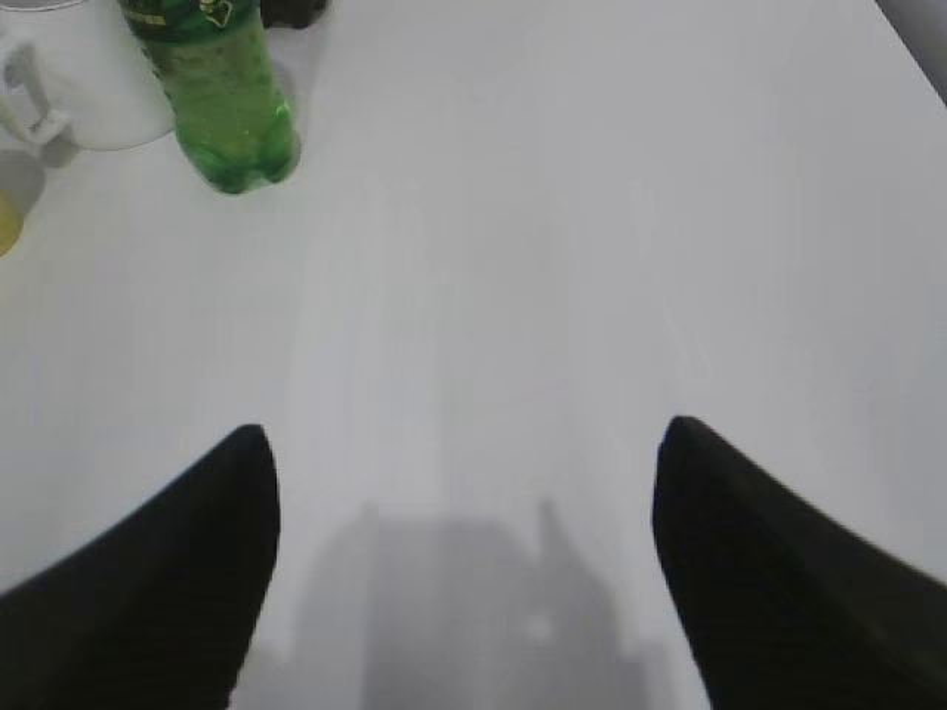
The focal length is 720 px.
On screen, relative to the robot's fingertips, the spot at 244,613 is lower.
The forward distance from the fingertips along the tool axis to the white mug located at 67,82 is 28 centimetres.
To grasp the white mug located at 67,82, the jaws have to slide left.
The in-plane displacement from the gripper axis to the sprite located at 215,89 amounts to 11 centimetres left and 4 centimetres up.
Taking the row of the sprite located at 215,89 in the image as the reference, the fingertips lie below it.
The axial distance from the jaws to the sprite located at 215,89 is 24 centimetres.
